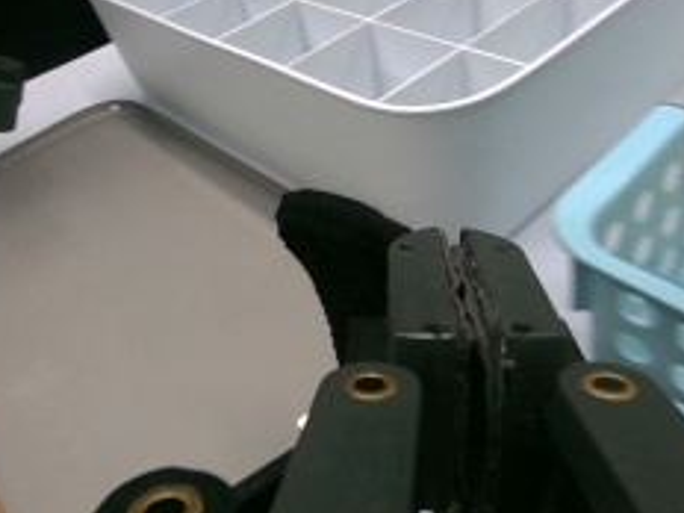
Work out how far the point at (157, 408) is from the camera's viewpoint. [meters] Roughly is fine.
0.24 m
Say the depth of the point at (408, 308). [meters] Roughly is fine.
0.08 m
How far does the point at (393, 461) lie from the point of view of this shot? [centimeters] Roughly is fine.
6 cm
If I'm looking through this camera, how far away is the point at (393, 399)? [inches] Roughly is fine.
3 in
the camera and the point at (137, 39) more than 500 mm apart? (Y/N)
N
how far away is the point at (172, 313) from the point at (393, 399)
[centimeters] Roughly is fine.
22 cm
